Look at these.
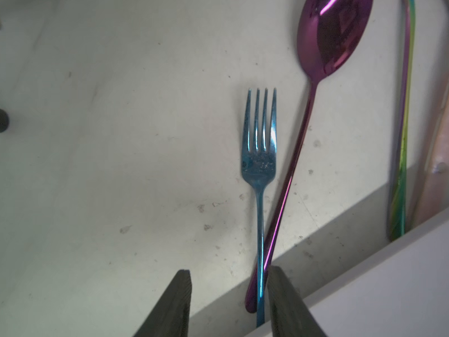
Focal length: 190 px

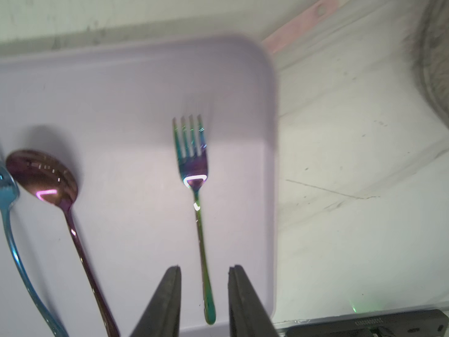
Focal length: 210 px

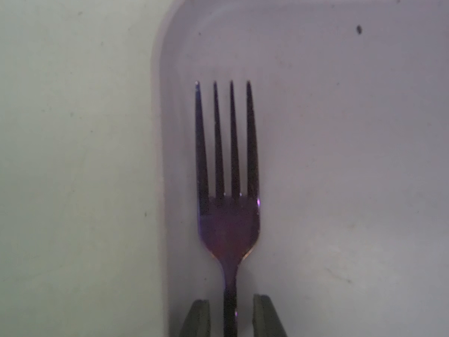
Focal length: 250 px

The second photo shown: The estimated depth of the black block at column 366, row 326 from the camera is 245 millimeters.
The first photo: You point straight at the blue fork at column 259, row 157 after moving 29 millimeters right and 37 millimeters up.
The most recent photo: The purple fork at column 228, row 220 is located 31 millimeters from the end effector's fingertips.
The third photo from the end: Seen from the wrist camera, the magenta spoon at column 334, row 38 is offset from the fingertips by 73 millimeters right.
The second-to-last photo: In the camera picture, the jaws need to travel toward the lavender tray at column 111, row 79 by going up.
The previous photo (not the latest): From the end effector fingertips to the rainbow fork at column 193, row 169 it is 84 millimeters.
